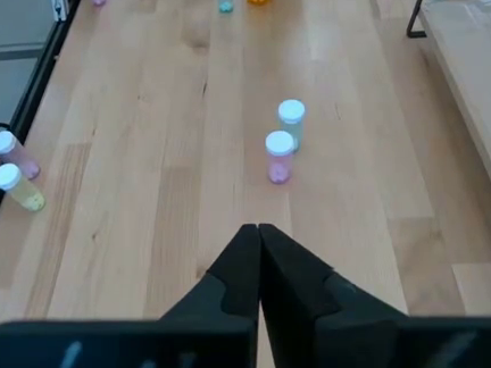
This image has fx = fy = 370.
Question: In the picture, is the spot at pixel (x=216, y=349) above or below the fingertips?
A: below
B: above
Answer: A

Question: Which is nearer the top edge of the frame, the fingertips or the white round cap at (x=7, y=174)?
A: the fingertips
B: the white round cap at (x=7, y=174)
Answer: B

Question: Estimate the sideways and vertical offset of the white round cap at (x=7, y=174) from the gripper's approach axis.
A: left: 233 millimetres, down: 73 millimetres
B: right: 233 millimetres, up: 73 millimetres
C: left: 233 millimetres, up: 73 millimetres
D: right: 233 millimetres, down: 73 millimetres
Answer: A

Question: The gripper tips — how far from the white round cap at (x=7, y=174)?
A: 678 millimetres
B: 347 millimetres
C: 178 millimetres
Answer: B

